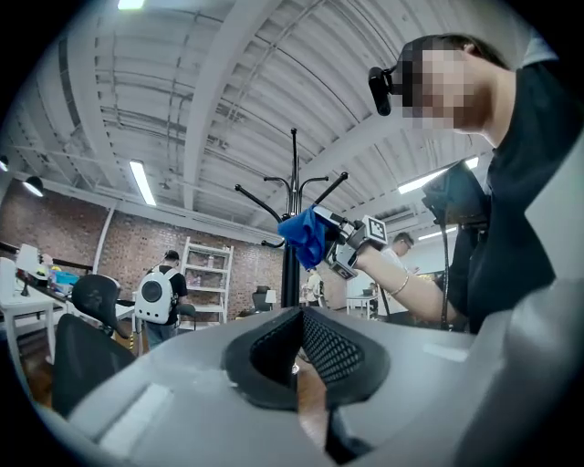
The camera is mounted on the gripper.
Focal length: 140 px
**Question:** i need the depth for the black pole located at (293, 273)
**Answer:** ~37.4 cm

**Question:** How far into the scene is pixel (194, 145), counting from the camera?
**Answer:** ~119.5 cm

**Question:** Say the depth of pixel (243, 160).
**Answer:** ~186.3 cm

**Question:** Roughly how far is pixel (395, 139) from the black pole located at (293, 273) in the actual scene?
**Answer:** ~218.0 cm

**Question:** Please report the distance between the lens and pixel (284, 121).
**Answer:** ~133.6 cm

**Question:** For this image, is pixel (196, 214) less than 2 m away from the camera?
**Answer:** No

